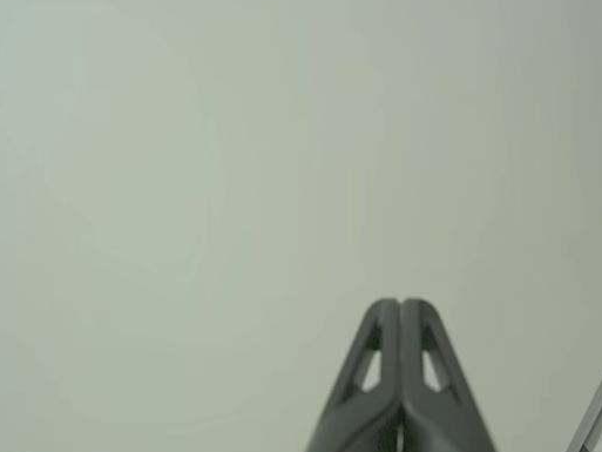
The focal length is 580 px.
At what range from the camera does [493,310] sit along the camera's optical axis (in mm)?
769

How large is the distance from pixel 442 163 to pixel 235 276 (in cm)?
31.3

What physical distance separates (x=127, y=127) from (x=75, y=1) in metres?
0.138

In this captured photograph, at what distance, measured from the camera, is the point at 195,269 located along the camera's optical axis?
801 millimetres

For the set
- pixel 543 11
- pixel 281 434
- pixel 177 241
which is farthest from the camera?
pixel 281 434

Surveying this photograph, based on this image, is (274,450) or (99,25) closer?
(99,25)

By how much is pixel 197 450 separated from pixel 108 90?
553mm

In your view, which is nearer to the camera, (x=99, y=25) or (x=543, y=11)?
(x=543, y=11)

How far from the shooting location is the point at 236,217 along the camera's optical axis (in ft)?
2.506

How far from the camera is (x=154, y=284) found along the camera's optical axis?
2.680ft

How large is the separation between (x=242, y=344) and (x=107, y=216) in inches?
9.64

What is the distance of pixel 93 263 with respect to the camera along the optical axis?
0.816 meters

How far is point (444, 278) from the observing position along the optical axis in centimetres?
76.0

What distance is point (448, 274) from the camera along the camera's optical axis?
756 mm

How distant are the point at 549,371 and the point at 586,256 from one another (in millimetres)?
194

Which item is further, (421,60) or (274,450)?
(274,450)

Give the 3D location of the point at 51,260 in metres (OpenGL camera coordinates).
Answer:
(-0.323, -0.048, -0.821)

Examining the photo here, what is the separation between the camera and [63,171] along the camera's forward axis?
76.9 centimetres

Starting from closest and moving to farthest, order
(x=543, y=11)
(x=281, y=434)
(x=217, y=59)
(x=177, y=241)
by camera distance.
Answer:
(x=543, y=11) → (x=217, y=59) → (x=177, y=241) → (x=281, y=434)

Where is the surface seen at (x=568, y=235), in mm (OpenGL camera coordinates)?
(349, -10, -712)

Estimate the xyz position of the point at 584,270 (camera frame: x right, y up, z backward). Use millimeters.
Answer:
(383, -58, -729)

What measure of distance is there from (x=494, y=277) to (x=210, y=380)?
443 millimetres

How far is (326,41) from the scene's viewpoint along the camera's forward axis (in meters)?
0.667
